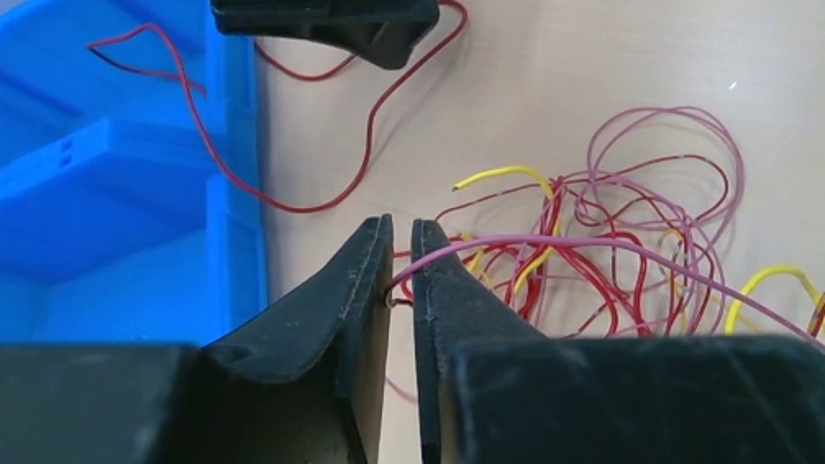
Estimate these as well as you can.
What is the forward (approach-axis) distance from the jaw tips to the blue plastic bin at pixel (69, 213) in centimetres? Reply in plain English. The blue plastic bin at pixel (69, 213) is 14.1 cm ahead.
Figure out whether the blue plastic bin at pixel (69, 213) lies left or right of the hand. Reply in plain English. Left.
